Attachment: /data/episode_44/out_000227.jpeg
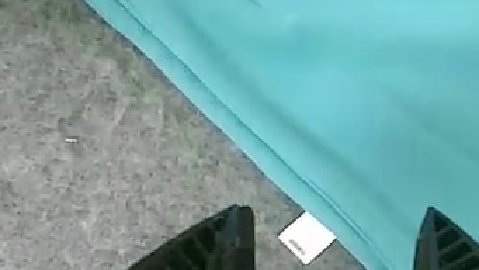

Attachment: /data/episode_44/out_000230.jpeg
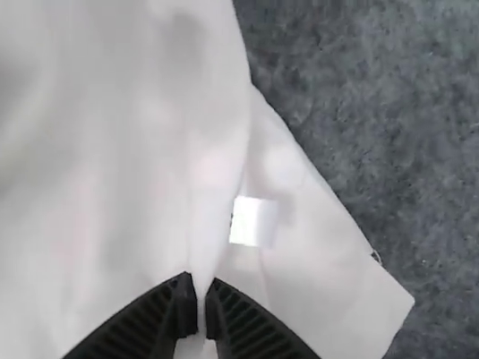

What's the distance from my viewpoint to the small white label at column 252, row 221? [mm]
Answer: About 142 millimeters
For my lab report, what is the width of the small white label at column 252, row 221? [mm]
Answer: About 16 millimeters
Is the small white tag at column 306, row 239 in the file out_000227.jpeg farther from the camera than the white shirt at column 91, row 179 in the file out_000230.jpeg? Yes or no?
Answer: Yes
